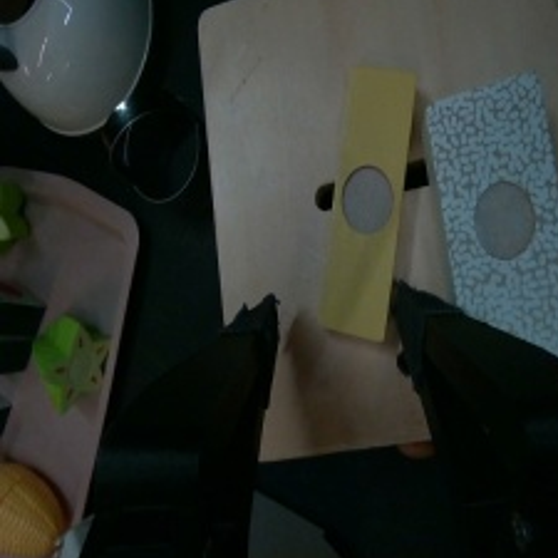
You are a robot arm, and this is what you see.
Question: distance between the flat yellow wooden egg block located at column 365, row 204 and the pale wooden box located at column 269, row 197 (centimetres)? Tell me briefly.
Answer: I'd say 4.2 cm.

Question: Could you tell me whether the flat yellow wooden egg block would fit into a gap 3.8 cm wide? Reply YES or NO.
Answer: YES

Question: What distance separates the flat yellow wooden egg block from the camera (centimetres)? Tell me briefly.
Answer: Approximately 14.5 cm.

